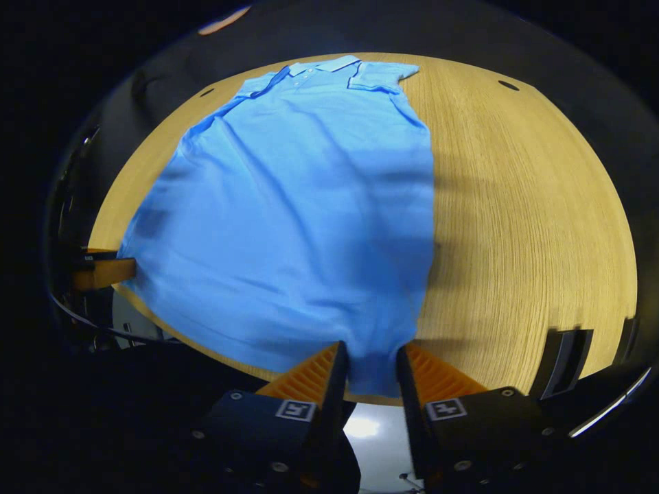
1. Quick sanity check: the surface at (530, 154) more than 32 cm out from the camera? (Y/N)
N
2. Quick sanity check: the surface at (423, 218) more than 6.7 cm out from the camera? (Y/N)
Y
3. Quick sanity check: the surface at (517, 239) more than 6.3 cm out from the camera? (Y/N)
Y
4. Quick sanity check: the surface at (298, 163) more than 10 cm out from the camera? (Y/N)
Y
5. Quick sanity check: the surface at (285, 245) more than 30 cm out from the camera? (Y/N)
N
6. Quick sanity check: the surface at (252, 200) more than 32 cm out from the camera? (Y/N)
N
